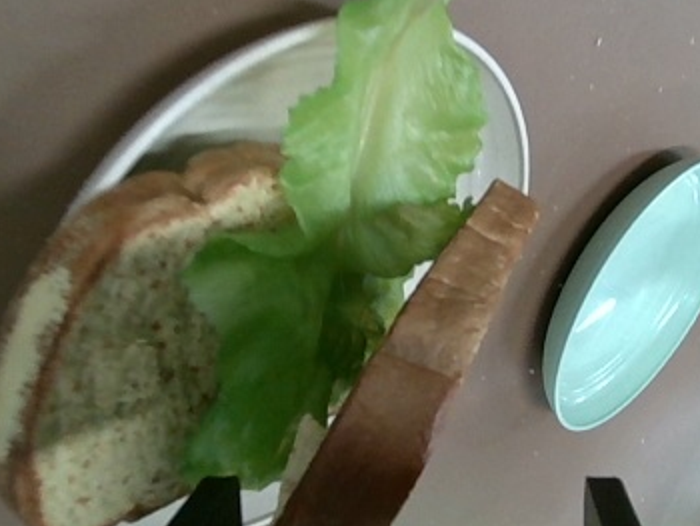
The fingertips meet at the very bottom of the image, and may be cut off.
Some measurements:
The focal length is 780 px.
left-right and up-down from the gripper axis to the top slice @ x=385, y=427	0.004 meters to the left / 0.023 meters up
